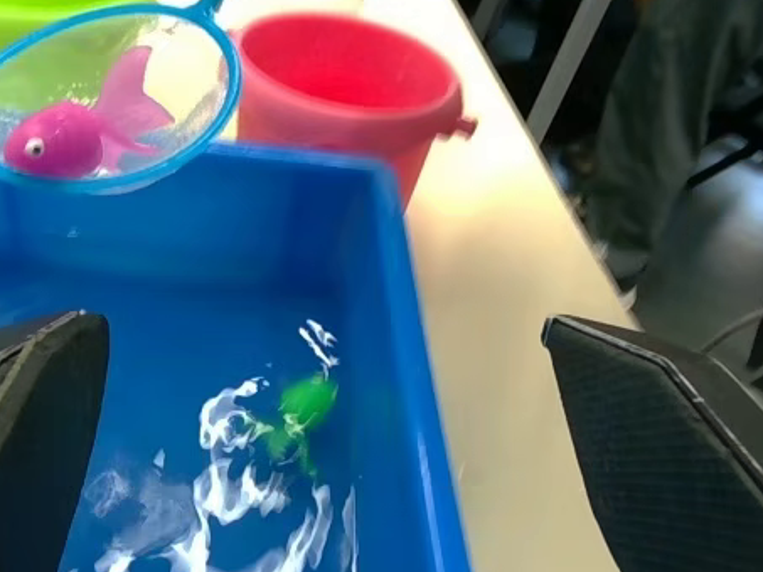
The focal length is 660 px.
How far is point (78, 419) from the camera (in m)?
0.085
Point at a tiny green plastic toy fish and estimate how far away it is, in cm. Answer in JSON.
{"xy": [307, 399], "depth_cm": 22.9}
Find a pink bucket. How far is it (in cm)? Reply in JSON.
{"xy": [337, 83], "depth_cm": 34.8}
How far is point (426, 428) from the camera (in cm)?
16.7
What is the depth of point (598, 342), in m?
0.086
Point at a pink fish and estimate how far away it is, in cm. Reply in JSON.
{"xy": [68, 138], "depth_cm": 18.4}
